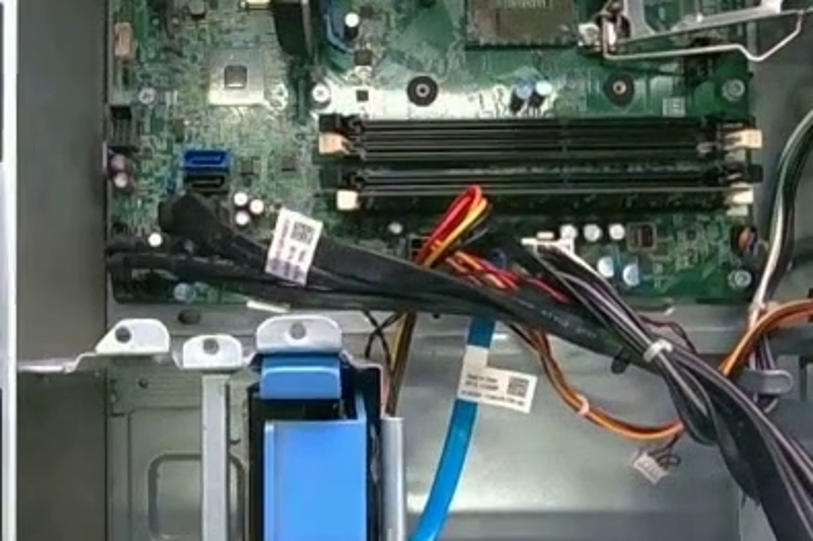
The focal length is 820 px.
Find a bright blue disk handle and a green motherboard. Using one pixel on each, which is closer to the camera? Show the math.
Bright blue disk handle: pixel (309, 480), depth ~ 16.8 cm
Green motherboard: pixel (480, 35), depth ~ 31.1 cm
Depths: 16.8 < 31.1
Answer: bright blue disk handle
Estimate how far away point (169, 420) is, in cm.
32.3
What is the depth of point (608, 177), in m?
0.298
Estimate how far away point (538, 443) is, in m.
0.322
